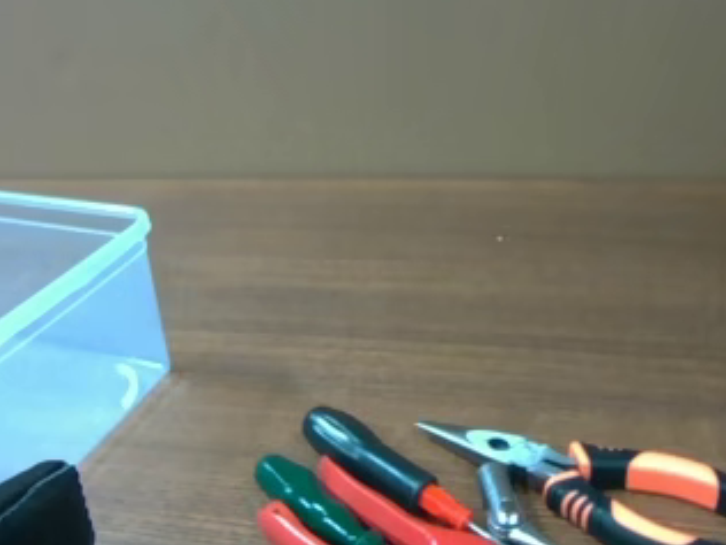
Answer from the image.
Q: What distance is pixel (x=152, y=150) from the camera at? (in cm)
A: 70.1
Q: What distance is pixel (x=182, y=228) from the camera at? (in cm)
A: 61.5
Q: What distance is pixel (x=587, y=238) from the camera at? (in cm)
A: 52.5
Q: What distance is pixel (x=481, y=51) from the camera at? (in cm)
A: 58.0
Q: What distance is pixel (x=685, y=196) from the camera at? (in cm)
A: 56.4
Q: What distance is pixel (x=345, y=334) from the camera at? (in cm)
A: 45.9
